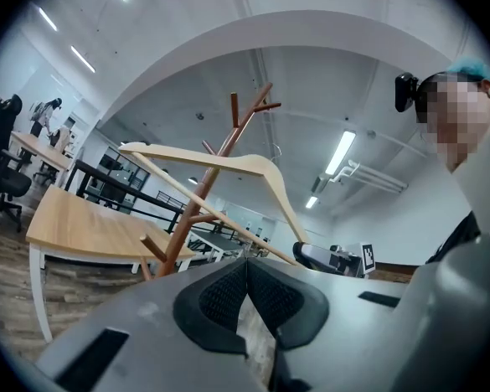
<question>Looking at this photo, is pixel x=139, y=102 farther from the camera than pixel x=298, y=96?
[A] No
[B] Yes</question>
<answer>[B]</answer>
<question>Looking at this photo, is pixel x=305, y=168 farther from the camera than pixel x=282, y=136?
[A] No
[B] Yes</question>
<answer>[B]</answer>
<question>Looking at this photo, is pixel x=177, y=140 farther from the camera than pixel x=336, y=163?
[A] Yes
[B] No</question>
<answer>[A]</answer>
